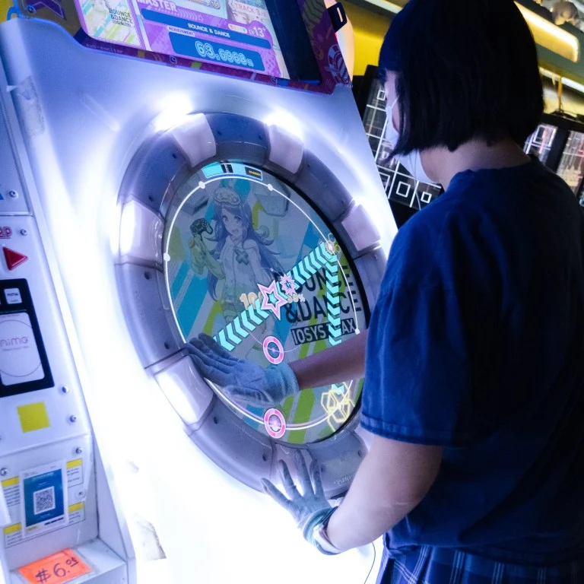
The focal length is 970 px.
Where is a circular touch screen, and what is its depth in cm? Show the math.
Pixel: (264, 287)
Opposite edges: (207, 166), (332, 433)
Size in the image = √((332 − 207)² + (433 − 166)²) = 295 px
Actual size ≈ 44.9 cm
Distance = focal length × actual size / size in the image = 970 × 44.9 / 295 = 147.6 cm
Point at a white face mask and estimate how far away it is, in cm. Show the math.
Pixel: (409, 158)
Opposite edges: (385, 107), (426, 183)
Size in the image = √((426 − 385)² + (183 − 107)²) = 86 px
Actual size ≈ 12.7 cm
Distance = focal length × actual size / size in the image = 970 × 12.7 / 86 = 143.2 cm
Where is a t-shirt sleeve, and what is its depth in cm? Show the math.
Pixel: (430, 341)
Opposite edges: (418, 443), (443, 224)
Size in the image = √((443 − 418)² + (443 − 224)²) = 220 px
Actual size ≈ 24.4 cm
Distance = focal length × actual size / size in the image = 970 × 24.4 / 220 = 107.6 cm
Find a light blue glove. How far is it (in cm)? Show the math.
Pixel: (242, 374)
Opposite edges: (187, 347), (294, 395)
Size in the image = √((294 − 187)² + (395 − 347)²) = 117 px
Actual size ≈ 16.4 cm
Distance = focal length × actual size / size in the image = 970 × 16.4 / 117 = 136.0 cm
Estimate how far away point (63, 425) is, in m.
1.161
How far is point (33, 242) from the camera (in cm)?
119.5
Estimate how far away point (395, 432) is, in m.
1.071
